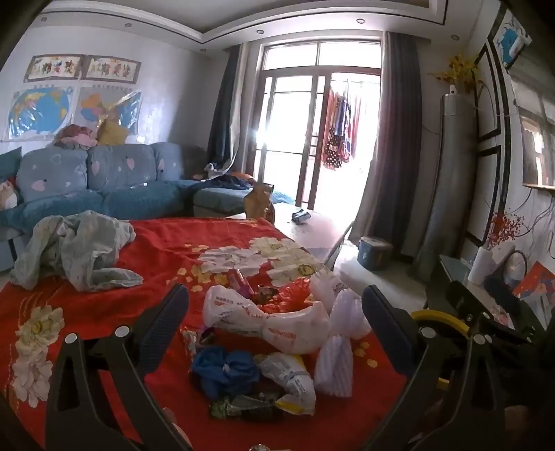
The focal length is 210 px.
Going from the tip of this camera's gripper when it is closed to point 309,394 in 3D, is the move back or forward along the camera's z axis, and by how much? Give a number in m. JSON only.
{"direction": "forward", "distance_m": 0.031}

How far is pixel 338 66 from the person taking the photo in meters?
2.069

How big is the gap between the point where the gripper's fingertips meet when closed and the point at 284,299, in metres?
0.204

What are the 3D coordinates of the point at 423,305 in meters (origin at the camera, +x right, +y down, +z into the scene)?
(1.119, 0.594, 1.272)

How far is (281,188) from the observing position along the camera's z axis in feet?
9.508

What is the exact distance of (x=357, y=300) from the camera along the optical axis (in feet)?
0.935

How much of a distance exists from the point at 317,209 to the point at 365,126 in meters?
1.353

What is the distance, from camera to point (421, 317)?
43.0 centimetres

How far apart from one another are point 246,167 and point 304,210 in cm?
172.7

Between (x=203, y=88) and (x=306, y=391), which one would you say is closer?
(x=306, y=391)

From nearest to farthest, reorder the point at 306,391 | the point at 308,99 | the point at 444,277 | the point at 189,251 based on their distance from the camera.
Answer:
1. the point at 306,391
2. the point at 189,251
3. the point at 444,277
4. the point at 308,99

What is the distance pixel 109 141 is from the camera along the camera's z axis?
191.2 cm

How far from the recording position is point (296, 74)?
2341mm

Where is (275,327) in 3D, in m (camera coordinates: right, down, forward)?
(-0.001, 0.119, 0.235)

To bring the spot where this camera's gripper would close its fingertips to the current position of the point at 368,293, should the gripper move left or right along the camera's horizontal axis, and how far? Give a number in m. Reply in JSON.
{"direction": "right", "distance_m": 0.048}

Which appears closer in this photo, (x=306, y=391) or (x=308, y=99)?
(x=306, y=391)

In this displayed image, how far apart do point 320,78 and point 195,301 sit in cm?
290.8

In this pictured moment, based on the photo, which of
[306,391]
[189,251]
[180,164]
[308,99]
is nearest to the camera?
[306,391]

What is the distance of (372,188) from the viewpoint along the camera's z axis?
6.464 feet

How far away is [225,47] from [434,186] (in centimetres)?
344.7

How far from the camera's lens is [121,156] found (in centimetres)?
196.6

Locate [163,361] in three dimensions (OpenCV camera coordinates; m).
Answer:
(-0.140, 0.165, 0.197)

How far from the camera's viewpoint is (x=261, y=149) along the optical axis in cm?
286.9

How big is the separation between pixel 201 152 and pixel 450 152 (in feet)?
10.509

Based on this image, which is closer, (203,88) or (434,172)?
(434,172)

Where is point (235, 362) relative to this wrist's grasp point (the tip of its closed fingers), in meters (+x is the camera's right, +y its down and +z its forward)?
(-0.046, 0.114, 0.067)

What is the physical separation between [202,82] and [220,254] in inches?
143.84
